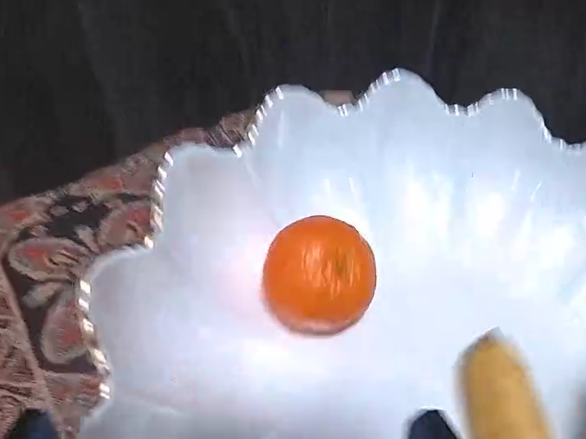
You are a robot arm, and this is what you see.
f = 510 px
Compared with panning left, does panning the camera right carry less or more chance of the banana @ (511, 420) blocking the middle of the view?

More.

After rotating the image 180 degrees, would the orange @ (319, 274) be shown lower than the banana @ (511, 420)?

Yes.

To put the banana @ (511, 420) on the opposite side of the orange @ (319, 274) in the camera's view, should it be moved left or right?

Left.

